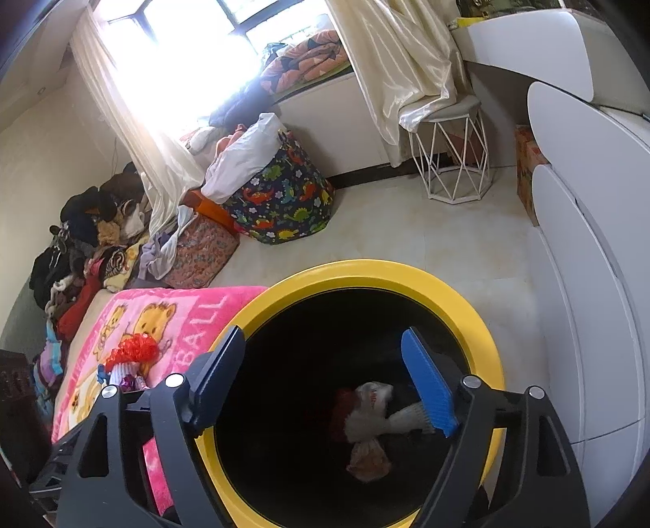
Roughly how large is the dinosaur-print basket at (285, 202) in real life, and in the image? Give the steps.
Real size: about 49.3 cm
Edge pixels: (255, 238), (313, 165)
Size in pixels = sqrt((313 - 255)^2 + (238 - 165)^2) = 93 px
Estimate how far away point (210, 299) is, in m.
0.361
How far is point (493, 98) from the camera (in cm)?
73.1
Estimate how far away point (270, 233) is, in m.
1.266
